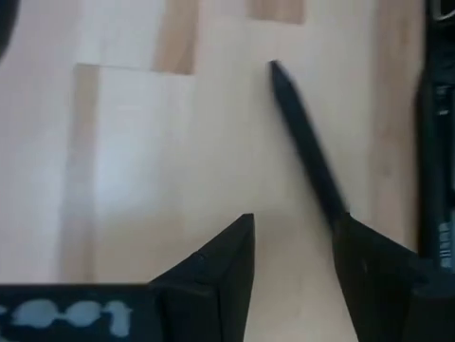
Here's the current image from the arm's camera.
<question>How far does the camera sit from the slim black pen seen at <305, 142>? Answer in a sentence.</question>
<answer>From where the picture was taken, the slim black pen seen at <305, 142> is about 119mm away.</answer>
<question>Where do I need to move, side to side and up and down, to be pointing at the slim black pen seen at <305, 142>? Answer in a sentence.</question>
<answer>For the TCP to aim directly at the slim black pen seen at <305, 142>, the required in-plane correction is 4mm right and 26mm up.</answer>
